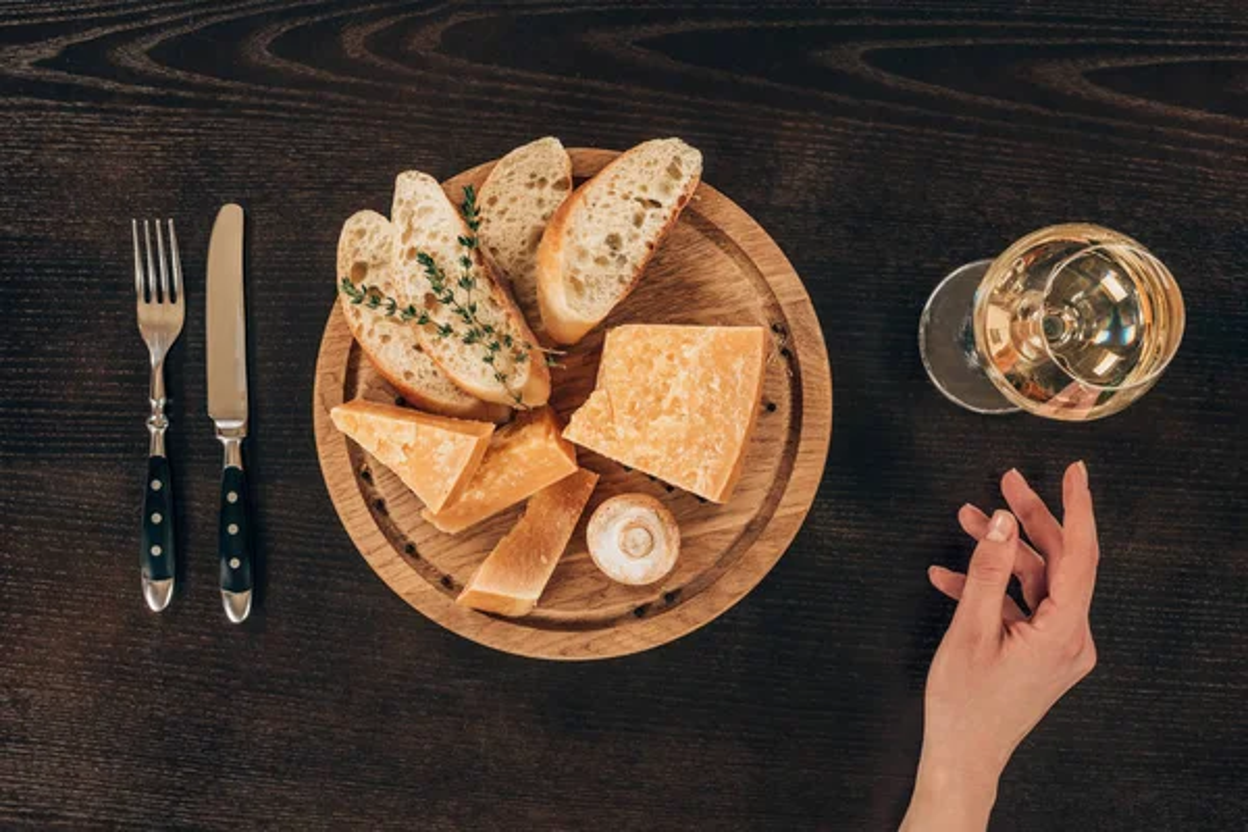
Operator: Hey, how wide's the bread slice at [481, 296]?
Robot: To grasp the bread slice at [481, 296], the gripper must open about 0.045 metres.
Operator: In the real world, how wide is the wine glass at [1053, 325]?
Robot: The wine glass at [1053, 325] is roughly 0.095 metres across.
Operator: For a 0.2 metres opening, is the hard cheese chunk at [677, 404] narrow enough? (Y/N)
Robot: Y.
